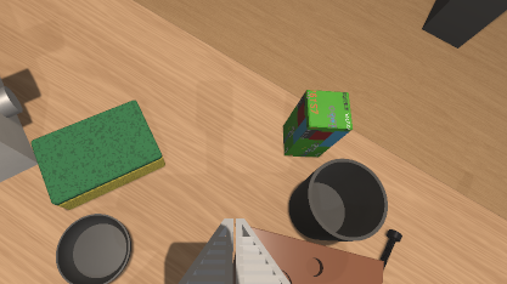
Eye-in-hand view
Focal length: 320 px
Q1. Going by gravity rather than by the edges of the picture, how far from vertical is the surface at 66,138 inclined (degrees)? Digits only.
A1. 90

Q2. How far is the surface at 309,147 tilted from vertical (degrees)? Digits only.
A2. 0

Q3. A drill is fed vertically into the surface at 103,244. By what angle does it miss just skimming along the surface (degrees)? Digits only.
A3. 90

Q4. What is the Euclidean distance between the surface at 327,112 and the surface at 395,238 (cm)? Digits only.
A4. 13.1

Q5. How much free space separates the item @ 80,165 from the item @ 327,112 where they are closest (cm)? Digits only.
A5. 10.9

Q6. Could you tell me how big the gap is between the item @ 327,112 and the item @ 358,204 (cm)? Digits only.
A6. 2.0

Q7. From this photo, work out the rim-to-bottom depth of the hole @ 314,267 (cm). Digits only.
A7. 0.6

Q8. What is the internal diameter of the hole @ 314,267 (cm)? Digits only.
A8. 1.2

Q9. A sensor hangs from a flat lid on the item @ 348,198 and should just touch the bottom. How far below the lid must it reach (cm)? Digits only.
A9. 5.8

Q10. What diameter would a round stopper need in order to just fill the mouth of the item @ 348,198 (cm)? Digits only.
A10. 5.3

